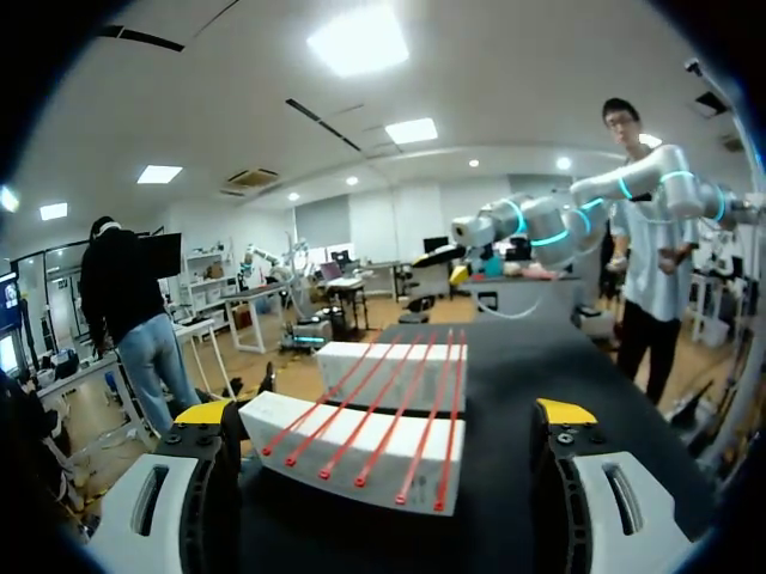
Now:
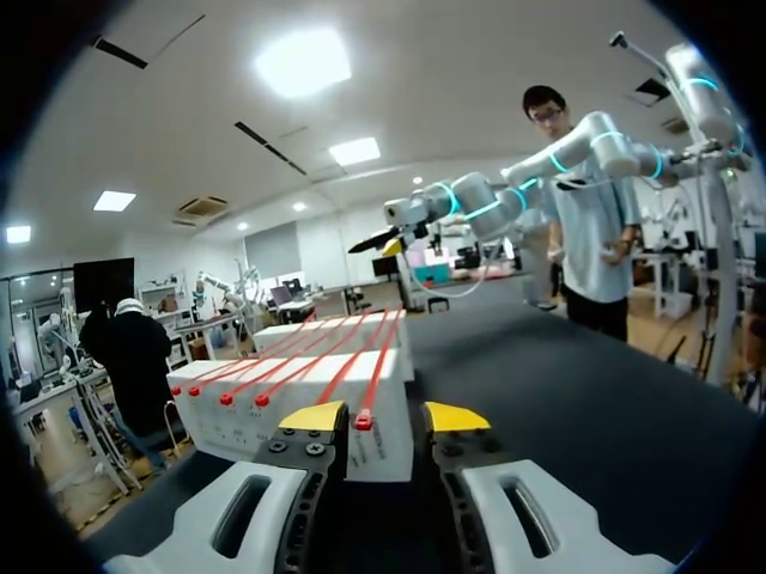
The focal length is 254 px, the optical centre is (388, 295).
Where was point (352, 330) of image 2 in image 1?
[418, 367]
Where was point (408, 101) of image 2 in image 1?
[468, 85]
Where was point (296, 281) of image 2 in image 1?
[345, 253]
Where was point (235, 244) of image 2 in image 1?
[284, 213]
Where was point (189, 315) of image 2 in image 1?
[235, 282]
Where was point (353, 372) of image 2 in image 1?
[429, 448]
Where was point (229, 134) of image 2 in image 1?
[278, 111]
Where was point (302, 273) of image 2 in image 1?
[352, 245]
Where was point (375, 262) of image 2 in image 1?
[426, 241]
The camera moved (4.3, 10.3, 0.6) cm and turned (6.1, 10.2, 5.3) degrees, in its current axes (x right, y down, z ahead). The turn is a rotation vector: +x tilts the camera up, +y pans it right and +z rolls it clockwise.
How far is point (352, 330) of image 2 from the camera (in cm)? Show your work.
In image 1: (418, 367)
Lens distortion: small
Corrected for the turn = (418, 367) rotated by (-6.1, -10.2, -5.3) degrees = (381, 395)
Parallax in y = 395 − 330 = 65 px
Pixels from centre = 395 − 295 = 100 px
Depth = (focal length × move down − pixels from centre × move ahead) ÷ parallax = (254 × 10.3 − 100 × 0.6) ÷ 65 = (2616.2 − 60) ÷ 65 = 2556.2 ÷ 65 = 39.3 cm
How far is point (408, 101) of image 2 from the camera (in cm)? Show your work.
In image 1: (468, 85)
Lens distortion: too large to triangulate
Depth by eye ≈ 202.5 cm
